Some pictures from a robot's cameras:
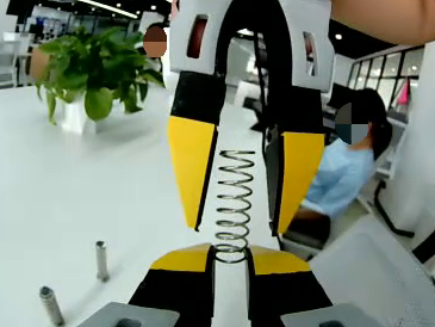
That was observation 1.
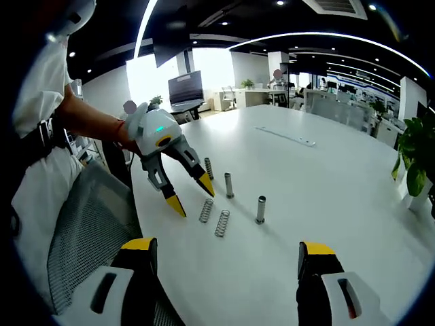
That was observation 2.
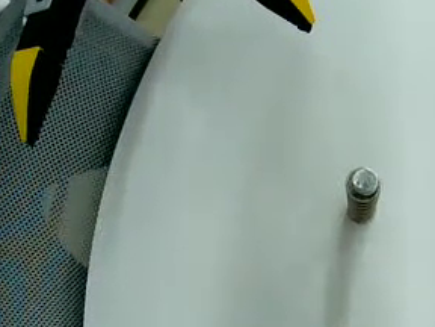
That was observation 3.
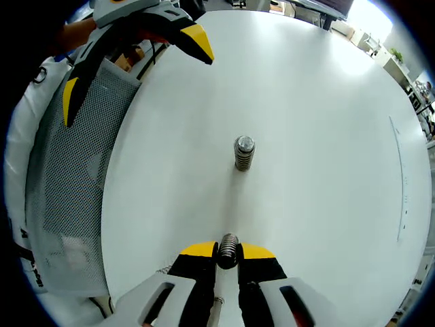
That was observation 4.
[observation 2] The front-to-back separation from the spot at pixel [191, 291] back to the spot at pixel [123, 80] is 2.47m.
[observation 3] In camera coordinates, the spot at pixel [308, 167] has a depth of 0.20m.
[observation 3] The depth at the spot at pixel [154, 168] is 0.24m.
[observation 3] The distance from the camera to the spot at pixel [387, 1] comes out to 0.22m.
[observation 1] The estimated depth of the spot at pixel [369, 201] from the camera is 2.77m.
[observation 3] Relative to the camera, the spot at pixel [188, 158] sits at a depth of 0.23m.
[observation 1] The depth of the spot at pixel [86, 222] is 0.34m.
